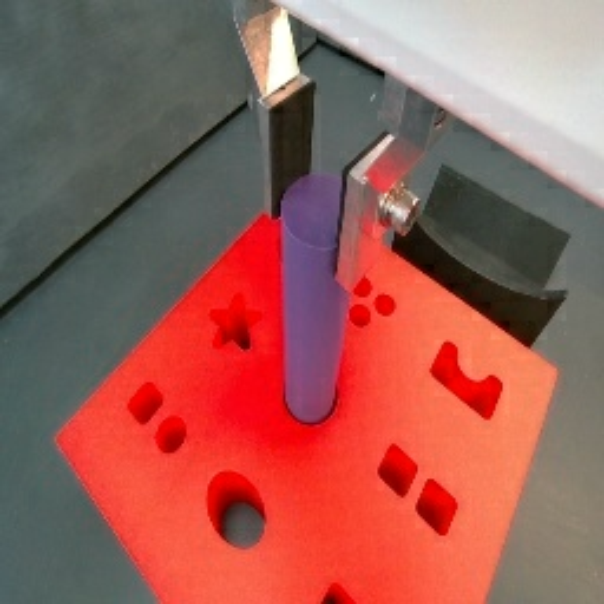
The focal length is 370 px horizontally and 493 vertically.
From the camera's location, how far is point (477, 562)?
0.189 m

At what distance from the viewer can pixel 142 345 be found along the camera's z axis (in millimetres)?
248

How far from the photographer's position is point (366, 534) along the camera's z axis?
0.196 meters

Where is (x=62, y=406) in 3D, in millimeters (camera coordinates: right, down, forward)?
(-181, 60, 285)

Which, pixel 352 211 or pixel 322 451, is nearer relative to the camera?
pixel 352 211

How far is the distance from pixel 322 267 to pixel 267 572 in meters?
0.125

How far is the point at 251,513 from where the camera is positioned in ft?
0.776

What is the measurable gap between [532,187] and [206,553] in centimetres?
41.0

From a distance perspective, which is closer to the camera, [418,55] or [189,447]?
[418,55]

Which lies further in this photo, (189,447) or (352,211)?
(189,447)

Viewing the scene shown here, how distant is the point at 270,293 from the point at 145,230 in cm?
17.4

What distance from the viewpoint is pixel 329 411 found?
0.739 ft

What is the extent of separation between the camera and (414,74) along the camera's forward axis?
0.069 metres

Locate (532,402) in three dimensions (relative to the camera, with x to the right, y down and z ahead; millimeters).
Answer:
(149, 46, 230)

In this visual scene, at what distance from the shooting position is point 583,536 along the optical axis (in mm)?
238

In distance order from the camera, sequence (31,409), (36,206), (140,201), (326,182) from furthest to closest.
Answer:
1. (140,201)
2. (36,206)
3. (31,409)
4. (326,182)

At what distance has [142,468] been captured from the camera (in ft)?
0.696

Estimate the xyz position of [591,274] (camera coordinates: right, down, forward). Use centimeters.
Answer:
(27.4, -2.1, 33.8)

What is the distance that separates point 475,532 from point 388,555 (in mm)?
49

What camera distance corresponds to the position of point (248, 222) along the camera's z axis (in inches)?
14.71

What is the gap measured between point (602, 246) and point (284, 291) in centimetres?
35.8

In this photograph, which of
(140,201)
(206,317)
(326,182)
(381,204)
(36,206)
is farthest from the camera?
(140,201)

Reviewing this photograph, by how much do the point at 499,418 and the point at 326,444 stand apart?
10.7 cm
